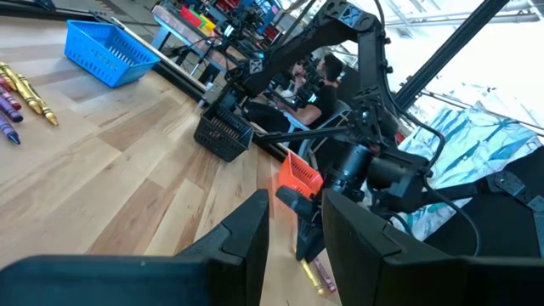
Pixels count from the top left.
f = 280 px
Question: In a horizontally flipped, selfie-style version of this photo, is the yellow crayon seen at [49, 116] on the left or right?
Answer: right

Question: In a sideways sweep starting at the far left edge of the camera view, does the gripper line up with the red crayon seen at [4, 93] after or before its current spot?
Answer: before

